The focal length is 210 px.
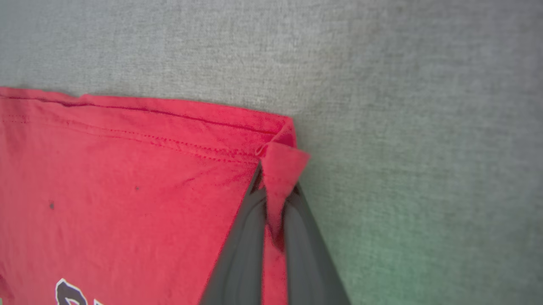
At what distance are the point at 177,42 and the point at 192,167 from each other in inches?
2.48

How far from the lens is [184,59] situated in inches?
4.03

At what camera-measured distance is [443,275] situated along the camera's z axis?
78mm

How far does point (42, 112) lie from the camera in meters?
0.134

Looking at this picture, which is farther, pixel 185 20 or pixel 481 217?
pixel 185 20

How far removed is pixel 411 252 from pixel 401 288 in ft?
0.058

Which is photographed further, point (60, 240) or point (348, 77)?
point (60, 240)

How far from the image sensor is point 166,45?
104 mm

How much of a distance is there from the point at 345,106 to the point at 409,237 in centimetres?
5.8

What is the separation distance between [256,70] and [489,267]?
12.3 cm

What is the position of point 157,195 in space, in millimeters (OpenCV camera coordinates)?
(-63, 26, 114)

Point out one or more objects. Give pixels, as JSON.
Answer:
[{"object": "garment", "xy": [282, 165]}]

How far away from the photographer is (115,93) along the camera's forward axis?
118mm

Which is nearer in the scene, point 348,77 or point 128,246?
point 348,77

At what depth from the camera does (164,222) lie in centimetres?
11.5

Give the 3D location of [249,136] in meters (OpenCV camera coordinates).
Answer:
(-0.010, -0.006, 0.096)

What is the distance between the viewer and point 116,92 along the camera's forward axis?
0.386ft

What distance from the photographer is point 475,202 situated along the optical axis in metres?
0.073
